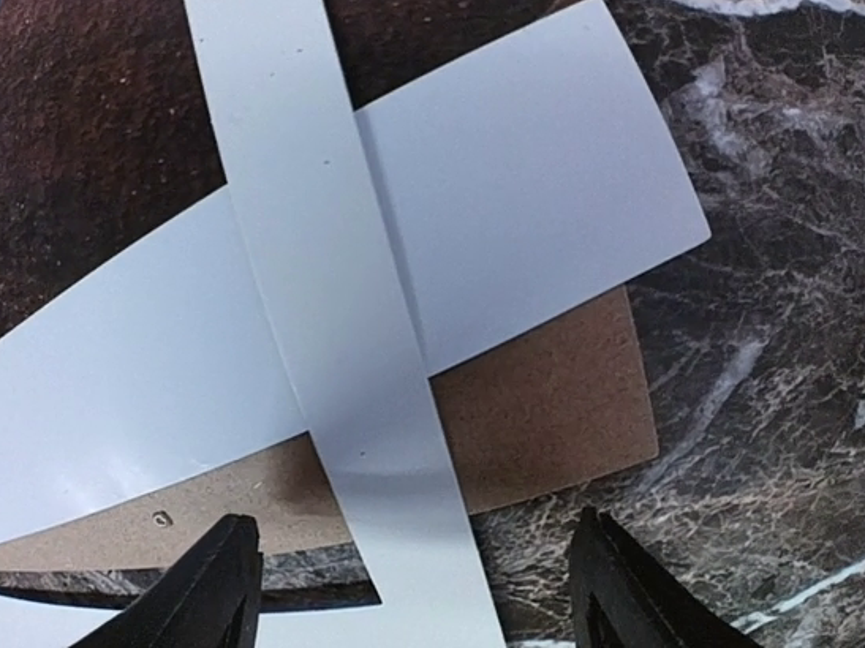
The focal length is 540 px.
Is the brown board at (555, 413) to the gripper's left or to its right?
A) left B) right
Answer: B) right
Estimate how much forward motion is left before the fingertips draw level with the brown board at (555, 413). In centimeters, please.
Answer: 1.5 centimetres
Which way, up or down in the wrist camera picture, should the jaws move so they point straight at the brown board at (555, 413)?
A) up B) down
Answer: A) up
